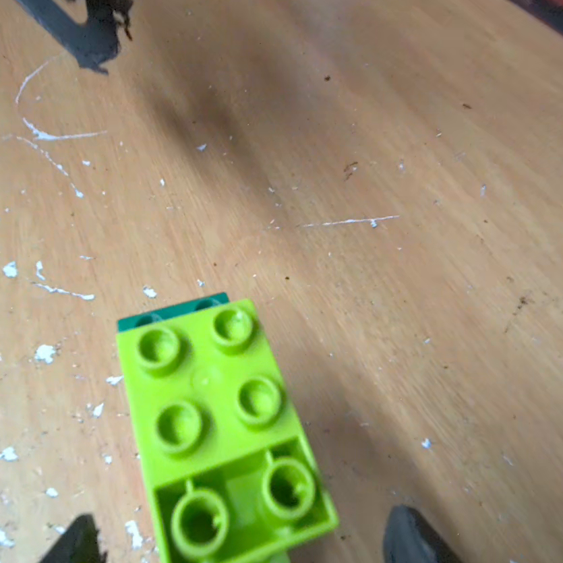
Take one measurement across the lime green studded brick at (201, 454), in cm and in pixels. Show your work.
Physical size ≈ 3.4 cm
Edges: (142, 467), (304, 434)
Size in the image = √((304 − 142)² + (467 − 434)²) = 165 px
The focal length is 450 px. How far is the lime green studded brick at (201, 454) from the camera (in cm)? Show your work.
Depth = focal length × physical size ÷ size in the image = 450 × 3.4 ÷ 165 = 9.3 cm
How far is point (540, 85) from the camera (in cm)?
35.9
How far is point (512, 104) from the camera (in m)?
0.340
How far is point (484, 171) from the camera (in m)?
0.291
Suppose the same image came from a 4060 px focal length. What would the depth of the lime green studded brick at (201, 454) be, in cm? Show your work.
Depth = focal length × physical size ÷ size in the image = 4060 × 3.4 ÷ 165 = 83.7 cm
